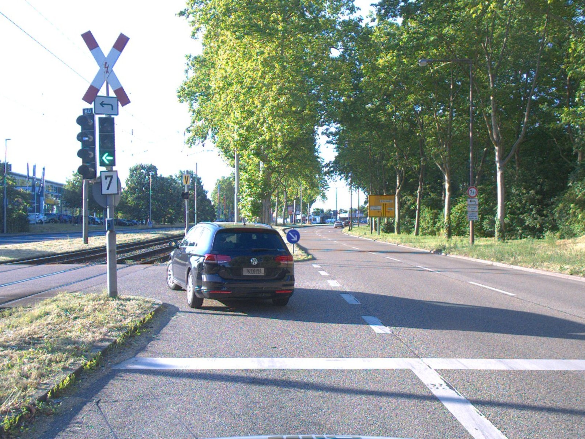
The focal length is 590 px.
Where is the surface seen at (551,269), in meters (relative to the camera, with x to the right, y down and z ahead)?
(8.72, 1.60, 20.04)

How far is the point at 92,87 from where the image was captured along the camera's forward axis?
10.1 meters

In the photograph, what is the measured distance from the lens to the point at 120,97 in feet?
33.7

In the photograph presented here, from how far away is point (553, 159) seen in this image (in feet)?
153

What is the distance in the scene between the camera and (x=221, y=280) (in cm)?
934

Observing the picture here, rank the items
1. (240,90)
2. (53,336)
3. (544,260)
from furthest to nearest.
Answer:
(240,90) > (544,260) > (53,336)

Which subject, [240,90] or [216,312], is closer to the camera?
[216,312]

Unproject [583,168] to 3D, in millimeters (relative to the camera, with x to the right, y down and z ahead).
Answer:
(15497, -2615, 31683)

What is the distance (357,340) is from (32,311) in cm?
505

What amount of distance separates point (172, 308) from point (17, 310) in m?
2.52

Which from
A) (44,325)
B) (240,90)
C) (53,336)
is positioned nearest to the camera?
(53,336)

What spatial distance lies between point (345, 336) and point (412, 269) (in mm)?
12494

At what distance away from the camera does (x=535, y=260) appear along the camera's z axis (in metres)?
21.8

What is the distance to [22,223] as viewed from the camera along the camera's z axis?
2776 inches

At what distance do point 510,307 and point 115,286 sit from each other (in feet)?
27.7

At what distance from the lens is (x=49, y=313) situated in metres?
8.79

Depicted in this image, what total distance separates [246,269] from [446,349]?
137 inches

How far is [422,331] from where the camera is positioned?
843cm

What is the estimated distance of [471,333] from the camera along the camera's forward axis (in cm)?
831

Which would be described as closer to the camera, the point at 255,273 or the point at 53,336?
the point at 53,336

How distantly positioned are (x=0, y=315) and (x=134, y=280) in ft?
17.6

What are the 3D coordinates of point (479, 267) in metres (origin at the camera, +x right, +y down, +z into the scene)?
(6.81, 1.69, 21.67)

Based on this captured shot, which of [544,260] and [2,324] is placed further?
[544,260]
